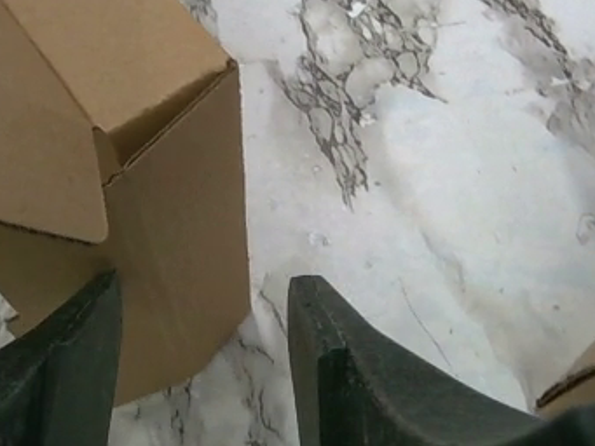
Query: Nearer to camera: point (61, 385), or point (100, 168)?
Result: point (61, 385)
Query: I'd like the distance from the camera to point (348, 89). (Unit: centimeters)
Result: 27.8
Query: I want to know how far point (21, 243) is from the camera. (Unit: centimeters)
Result: 13.6
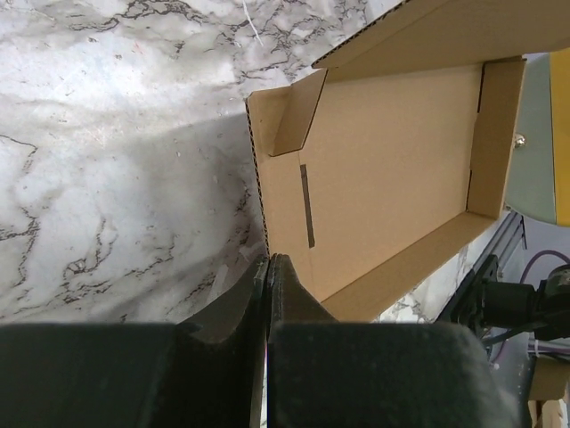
Query: Nearer to camera: point (173, 94), or point (534, 309)?
Result: point (173, 94)
Query: I'd like the distance from the camera to point (116, 19). (Unit: centimeters)
Result: 15.0
Query: I want to know how far point (36, 44) is from the camera. (Unit: centimeters)
Result: 12.9
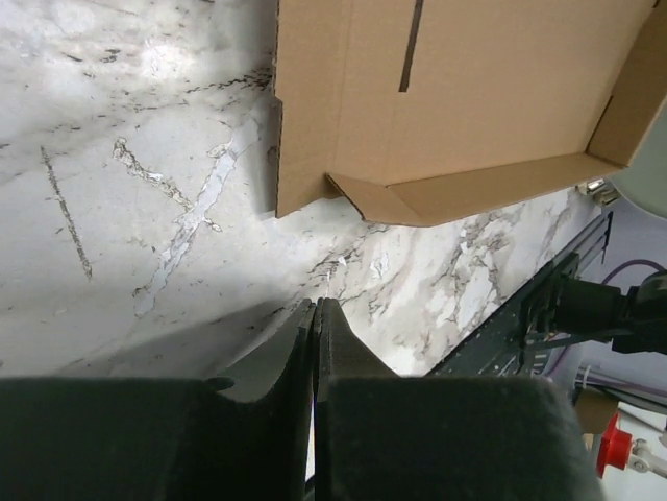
Query: Nearer to camera: point (263, 207), or point (491, 90)?
Result: point (263, 207)
Query: I'd like the distance from the camera to point (397, 481). (Unit: centimeters)
Result: 2.9
Query: I want to know how far point (84, 139) is from the camera. (Unit: centimeters)
Result: 9.6
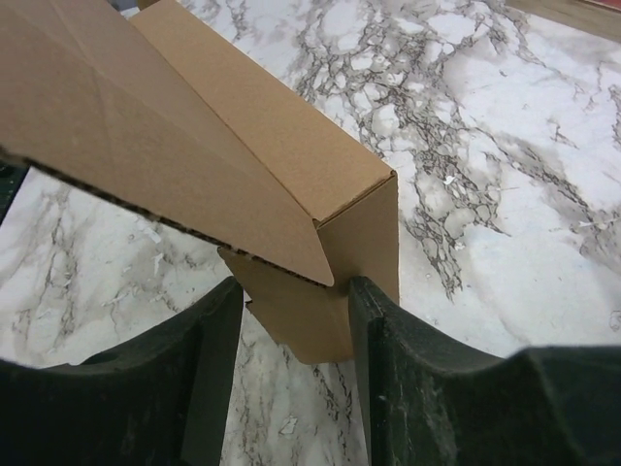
Query: Nearer to camera: point (523, 208), or point (418, 167)?
Result: point (523, 208)
Query: I'd like the distance from the camera to point (470, 39). (Unit: centimeters)
Result: 35.8
Query: I want to know how far point (471, 272) is from the camera. (Unit: centimeters)
Result: 23.0
